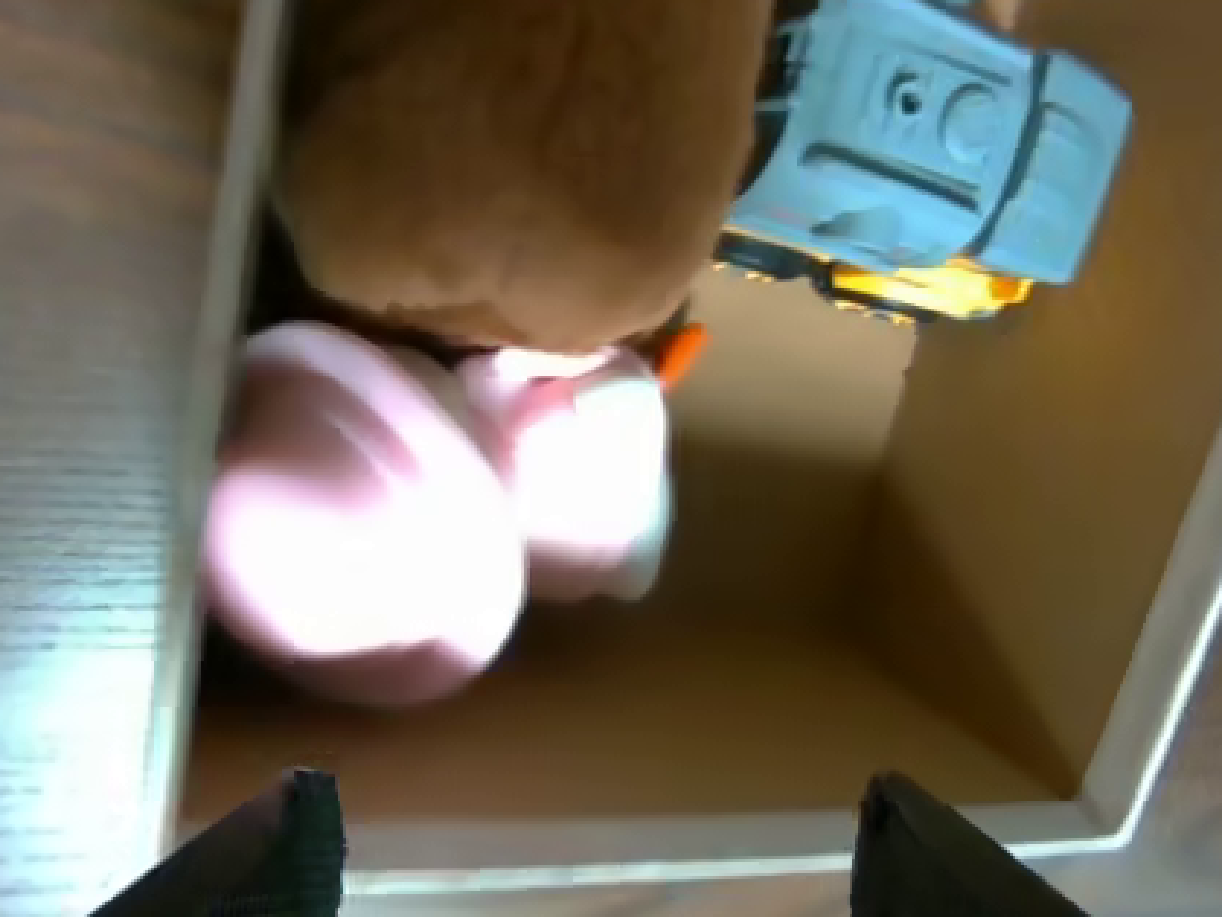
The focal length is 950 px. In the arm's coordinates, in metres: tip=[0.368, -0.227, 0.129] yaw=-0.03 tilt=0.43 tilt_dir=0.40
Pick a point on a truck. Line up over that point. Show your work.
Truck: at (920, 152)
Where the gripper would land: (423, 600)
Error right in the image ≈ 0.092 m
Error up in the image ≈ 0.071 m
Image right, in the arm's axes = (cos(yaw), sin(yaw)) = (cos(-0.03), sin(-0.03)) = (1.000, -0.030)
Image up, in the arm's axes = (-sin(yaw), cos(yaw)) = (0.030, 1.000)
Move = error right * image right + error up * image up = 0.092 * (1.000, -0.030) + 0.071 * (0.030, 1.000) = (0.094, 0.068) m
New position = tip + move = (0.368, -0.227) + (0.094, 0.068) = (0.462, -0.159) m
Length of the move = sqrt(0.094^2 + 0.068^2) = 0.116 m
Lined up before the move (within 0.02 m)? 0.116 >= 0.02, so no
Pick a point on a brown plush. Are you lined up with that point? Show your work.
Brown plush: at (513, 138)
Where the gripper would land: (423, 600)
Error right in the image ≈ 0.013 m
Error up in the image ≈ 0.068 m
Image right, in the arm's axes = (cos(yaw), sin(yaw)) = (cos(-0.03), sin(-0.03)) = (1.000, -0.030)
Image up, in the arm's axes = (-sin(yaw), cos(yaw)) = (0.030, 1.000)
Move = error right * image right + error up * image up = 0.013 * (1.000, -0.030) + 0.068 * (0.030, 1.000) = (0.015, 0.068) m
New position = tip + move = (0.368, -0.227) + (0.015, 0.068) = (0.383, -0.159) m
Length of the move = sqrt(0.015^2 + 0.068^2) = 0.070 m
Lined up (within 0.02 m)? 0.070 >= 0.02, so no
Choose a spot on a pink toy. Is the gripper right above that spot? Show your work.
Pink toy: at (417, 516)
Where the gripper would land: (423, 600)
Error right in the image ≈ 0.000 m
Error up in the image ≈ 0.014 m
Image right, in the arm's axes = (cos(yaw), sin(yaw)) = (cos(-0.03), sin(-0.03)) = (1.000, -0.030)
Image up, in the arm's axes = (-sin(yaw), cos(yaw)) = (0.030, 1.000)
Move = error right * image right + error up * image up = 0.000 * (1.000, -0.030) + 0.014 * (0.030, 1.000) = (0.000, 0.014) m
New position = tip + move = (0.368, -0.227) + (0.000, 0.014) = (0.368, -0.213) m
Length of the move = sqrt(0.000^2 + 0.014^2) = 0.014 m
Lined up (within 0.02 m)? 0.014 < 0.02, so yes
